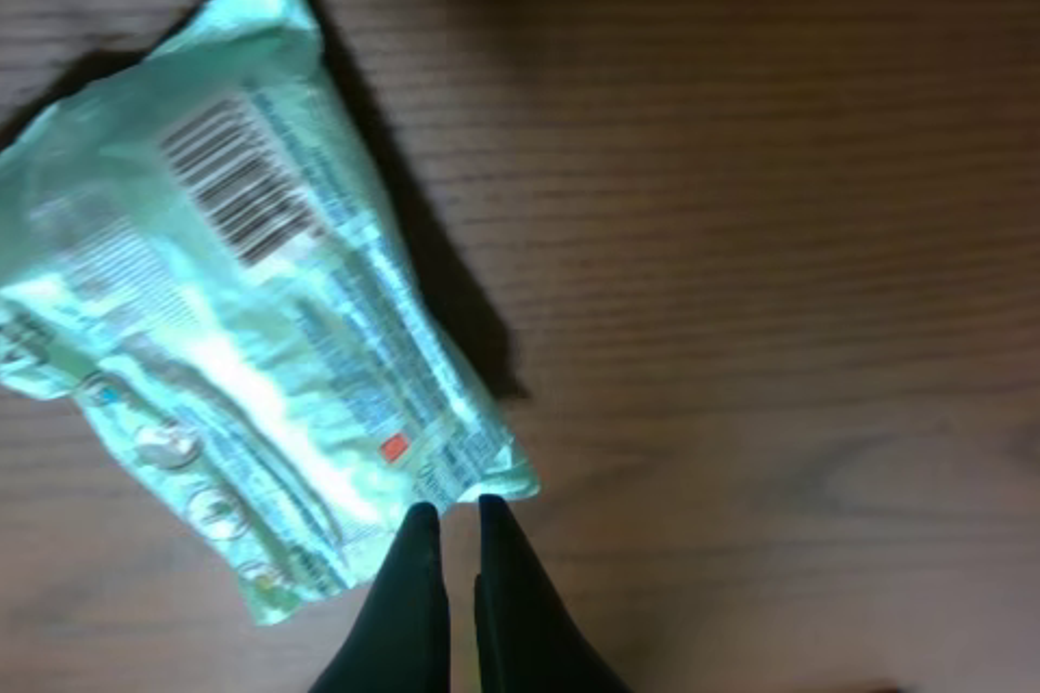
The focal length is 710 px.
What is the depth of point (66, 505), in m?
0.177
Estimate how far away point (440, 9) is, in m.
0.119
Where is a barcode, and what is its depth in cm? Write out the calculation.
Position in the image: (217, 152)
Edges: (195, 115), (280, 248)
Size in the image = √((280 − 195)² + (248 − 115)²) = 158 px
Physical size ≈ 2.3 cm
Distance = focal length × physical size ÷ size in the image = 710 × 2.3 ÷ 158 = 10.3 cm
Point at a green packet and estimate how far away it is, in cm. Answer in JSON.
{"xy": [159, 273], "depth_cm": 10.7}
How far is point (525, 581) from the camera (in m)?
0.068
